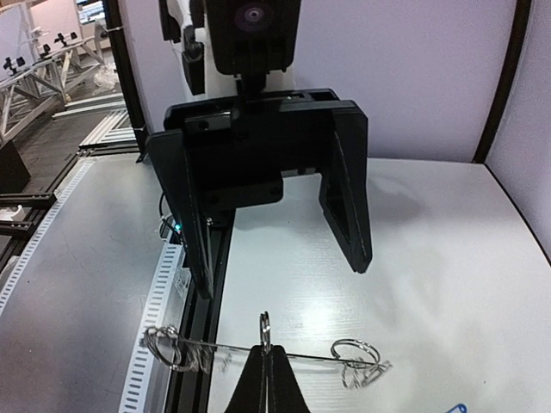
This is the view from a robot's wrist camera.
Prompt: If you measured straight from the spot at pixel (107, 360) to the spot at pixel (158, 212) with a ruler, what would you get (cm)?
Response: Approx. 33.1 centimeters.

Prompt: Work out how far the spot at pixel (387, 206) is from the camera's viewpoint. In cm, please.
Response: Approx. 60.0 centimeters.

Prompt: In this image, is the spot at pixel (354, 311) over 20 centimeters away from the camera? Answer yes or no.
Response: Yes.

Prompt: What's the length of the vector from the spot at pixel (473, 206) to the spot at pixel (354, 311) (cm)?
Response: Approx. 42.7 centimeters.

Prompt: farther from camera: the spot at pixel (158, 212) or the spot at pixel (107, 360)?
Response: The spot at pixel (158, 212).

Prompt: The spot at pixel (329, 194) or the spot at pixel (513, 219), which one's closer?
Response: The spot at pixel (329, 194).

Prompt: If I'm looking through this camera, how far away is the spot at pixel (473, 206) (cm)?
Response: Approx. 59.0 centimeters.

